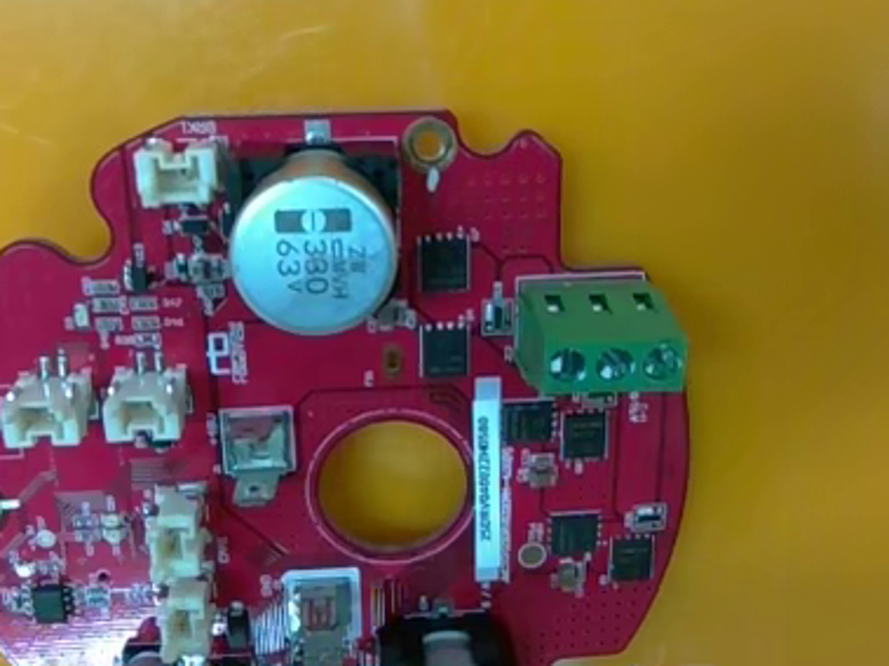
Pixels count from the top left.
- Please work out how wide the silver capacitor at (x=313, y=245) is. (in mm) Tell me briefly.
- 16 mm, roughly.
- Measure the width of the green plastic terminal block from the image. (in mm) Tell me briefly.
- Roughly 18 mm.
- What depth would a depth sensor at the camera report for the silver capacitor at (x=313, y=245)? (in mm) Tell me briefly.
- 87 mm, roughly.
